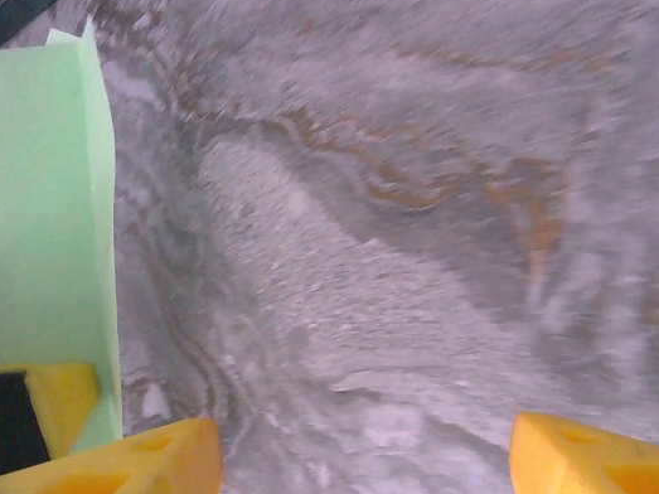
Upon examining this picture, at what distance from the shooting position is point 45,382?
0.566 ft

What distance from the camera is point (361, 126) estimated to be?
0.186m

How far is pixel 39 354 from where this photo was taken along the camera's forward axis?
19.8 centimetres

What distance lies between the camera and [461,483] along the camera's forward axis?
0.153 m

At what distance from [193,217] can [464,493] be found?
6.57 inches

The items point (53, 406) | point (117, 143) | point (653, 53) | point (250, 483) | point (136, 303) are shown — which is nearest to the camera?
point (653, 53)

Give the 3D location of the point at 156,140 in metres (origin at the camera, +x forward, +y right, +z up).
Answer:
(0.262, -0.090, 0.055)

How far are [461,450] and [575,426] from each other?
81 mm

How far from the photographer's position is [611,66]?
0.447 ft

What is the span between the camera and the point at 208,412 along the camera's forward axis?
22.4 centimetres

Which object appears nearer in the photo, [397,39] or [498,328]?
[498,328]

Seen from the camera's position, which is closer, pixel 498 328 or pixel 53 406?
pixel 498 328

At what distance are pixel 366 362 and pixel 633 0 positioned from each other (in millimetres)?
140

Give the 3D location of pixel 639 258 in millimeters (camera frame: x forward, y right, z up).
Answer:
(128, 85, -3)

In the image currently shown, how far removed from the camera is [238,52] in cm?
23.0

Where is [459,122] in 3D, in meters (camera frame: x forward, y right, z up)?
(0.163, 0.044, 0.042)

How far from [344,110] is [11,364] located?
15.7cm

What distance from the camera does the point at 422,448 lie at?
0.162 m

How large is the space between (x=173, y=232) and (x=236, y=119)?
6.5 cm

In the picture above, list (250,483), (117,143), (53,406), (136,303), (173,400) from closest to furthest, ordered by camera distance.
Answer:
(53,406) < (250,483) < (173,400) < (136,303) < (117,143)

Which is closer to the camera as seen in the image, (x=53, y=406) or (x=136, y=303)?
(x=53, y=406)

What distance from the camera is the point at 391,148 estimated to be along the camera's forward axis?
17.8 cm

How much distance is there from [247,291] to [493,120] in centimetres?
12.2
